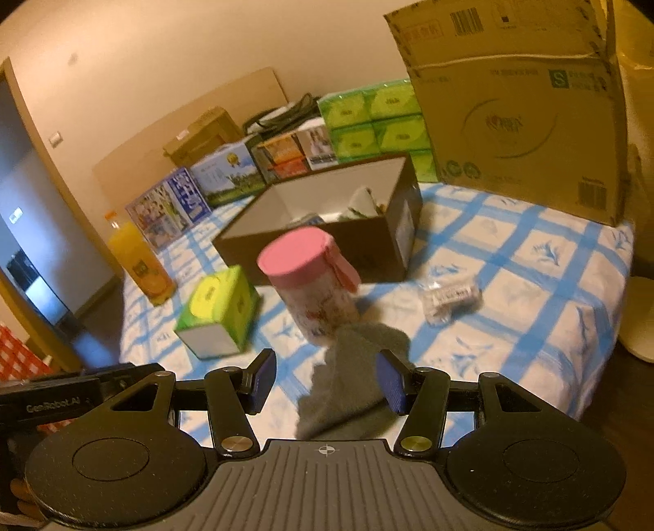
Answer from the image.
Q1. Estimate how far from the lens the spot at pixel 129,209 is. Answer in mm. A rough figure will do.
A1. 927mm

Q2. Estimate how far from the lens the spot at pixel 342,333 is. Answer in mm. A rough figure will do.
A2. 335mm

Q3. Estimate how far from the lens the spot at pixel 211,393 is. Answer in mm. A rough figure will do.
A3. 85mm

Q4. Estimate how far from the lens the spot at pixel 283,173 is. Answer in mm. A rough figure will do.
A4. 980mm

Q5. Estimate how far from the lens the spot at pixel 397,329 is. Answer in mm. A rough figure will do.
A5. 367mm

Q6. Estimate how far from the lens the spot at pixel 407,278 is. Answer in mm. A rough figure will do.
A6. 452mm

